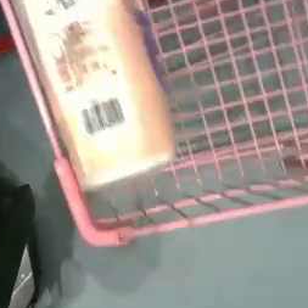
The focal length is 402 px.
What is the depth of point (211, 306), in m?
1.13
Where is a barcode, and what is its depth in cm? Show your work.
Pixel: (101, 117)
Edge pixels: (85, 120), (121, 106)
Span in pixels = √((121 − 85)² + (120 − 106)²) = 39 px
Physical span ≈ 2.8 cm
Depth = focal length × physical span ÷ span in pixels = 402 × 2.8 ÷ 39 = 28.9 cm
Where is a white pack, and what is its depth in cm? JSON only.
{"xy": [93, 67], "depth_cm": 27.5}
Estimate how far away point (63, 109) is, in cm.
28.6
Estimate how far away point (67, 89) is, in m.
0.28
